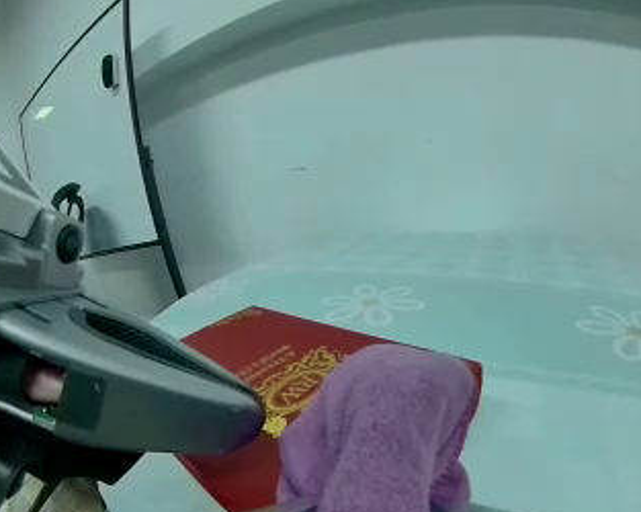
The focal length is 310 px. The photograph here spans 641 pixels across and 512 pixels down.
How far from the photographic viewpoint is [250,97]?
3.532 feet

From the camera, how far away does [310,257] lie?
0.801 meters

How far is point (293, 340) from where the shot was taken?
269 mm

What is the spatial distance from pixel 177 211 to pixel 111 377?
143.3 centimetres

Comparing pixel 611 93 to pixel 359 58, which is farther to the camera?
pixel 359 58

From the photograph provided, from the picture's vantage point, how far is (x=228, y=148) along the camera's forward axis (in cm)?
117.3

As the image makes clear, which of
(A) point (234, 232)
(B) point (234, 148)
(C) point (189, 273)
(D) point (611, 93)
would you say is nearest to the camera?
(D) point (611, 93)

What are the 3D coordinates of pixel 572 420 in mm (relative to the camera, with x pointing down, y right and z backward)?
(118, 191, -163)

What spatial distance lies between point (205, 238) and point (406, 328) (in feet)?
3.830

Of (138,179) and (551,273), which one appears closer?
(551,273)

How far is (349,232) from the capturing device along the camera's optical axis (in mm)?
1044

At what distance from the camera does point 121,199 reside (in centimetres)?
108.9

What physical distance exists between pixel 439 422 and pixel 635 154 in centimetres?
100.2

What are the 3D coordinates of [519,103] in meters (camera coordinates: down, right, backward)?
(-0.441, 0.504, -0.722)

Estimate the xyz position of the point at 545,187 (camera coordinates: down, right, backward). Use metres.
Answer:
(-0.223, 0.605, -0.733)

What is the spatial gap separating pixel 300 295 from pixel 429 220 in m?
0.558

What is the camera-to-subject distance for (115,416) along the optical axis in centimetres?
8.5

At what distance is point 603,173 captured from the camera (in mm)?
644

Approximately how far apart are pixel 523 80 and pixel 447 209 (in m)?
0.419

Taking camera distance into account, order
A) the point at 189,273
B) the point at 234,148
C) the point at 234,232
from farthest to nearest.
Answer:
the point at 189,273
the point at 234,232
the point at 234,148

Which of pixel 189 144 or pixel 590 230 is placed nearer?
pixel 590 230

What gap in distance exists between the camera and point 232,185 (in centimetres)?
120.7

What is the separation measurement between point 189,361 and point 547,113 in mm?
964
